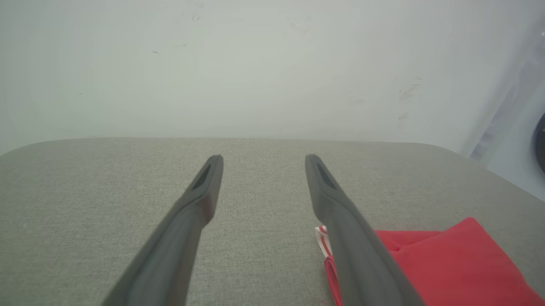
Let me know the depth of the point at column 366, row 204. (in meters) 0.316 meters
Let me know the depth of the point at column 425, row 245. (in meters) 0.233 meters
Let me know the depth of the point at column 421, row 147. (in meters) 0.560 meters
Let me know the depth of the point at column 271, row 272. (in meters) 0.212 meters
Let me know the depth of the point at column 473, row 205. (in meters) 0.345 meters
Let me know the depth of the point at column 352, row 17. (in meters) 0.594 meters
